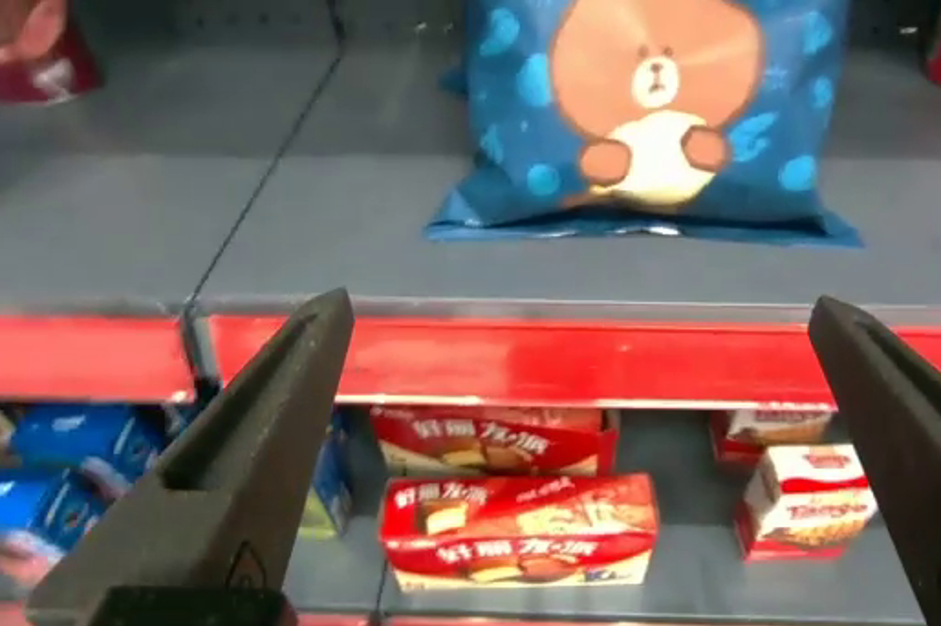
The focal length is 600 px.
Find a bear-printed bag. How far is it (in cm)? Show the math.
Position in the image: (652, 101)
Opposite edges: (471, 122), (828, 122)
Apparent size = 828 − 471 = 357 px
Real size ≈ 17.7 cm
Distance = focal length × real size / apparent size = 600 × 17.7 / 357 = 29.7 cm
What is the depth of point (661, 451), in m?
0.679
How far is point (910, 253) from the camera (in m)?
0.299
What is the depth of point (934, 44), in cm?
43.0
